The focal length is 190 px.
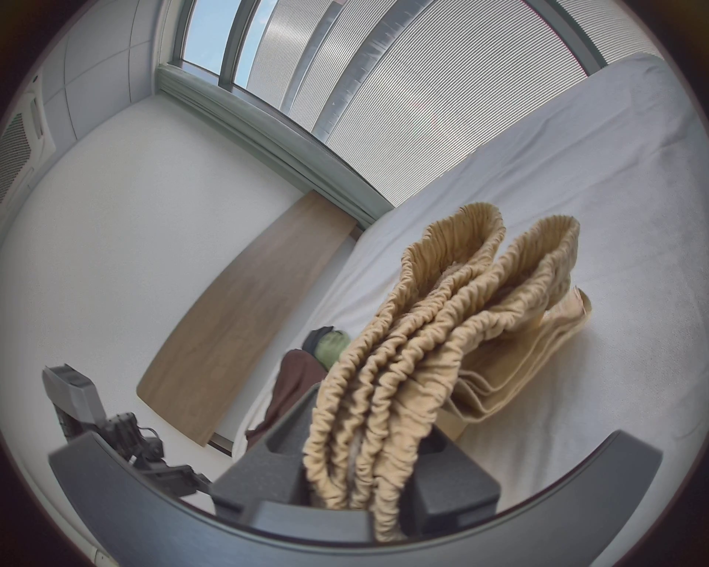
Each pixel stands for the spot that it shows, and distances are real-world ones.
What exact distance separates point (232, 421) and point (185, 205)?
114.4cm

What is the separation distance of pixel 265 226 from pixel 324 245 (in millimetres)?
372

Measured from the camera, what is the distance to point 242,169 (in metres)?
1.059

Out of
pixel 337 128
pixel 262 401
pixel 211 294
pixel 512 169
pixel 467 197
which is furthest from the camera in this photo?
pixel 337 128

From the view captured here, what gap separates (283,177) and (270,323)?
999 mm

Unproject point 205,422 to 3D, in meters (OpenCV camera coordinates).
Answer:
(-0.624, 0.581, 0.564)

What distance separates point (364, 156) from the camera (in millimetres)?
1014

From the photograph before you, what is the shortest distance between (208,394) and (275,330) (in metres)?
0.418

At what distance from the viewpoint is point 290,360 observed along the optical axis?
1.561ft

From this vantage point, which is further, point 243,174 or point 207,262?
point 243,174

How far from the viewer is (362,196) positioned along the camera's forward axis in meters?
1.102

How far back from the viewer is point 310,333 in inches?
21.52

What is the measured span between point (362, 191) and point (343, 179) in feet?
0.443

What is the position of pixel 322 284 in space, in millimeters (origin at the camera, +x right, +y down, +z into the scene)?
(-175, 0, 1055)

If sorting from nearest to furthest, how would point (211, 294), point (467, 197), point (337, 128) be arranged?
point (467, 197), point (211, 294), point (337, 128)

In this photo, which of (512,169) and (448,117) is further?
(448,117)

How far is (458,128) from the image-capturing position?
68.9 centimetres

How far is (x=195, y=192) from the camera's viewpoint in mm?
860

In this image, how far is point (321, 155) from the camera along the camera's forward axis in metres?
0.985

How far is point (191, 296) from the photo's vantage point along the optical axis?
736 mm

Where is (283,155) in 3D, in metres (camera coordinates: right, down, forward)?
(-0.443, -0.806, 1.030)

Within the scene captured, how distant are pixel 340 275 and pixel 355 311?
46.4 cm

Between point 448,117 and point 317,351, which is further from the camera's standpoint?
point 448,117
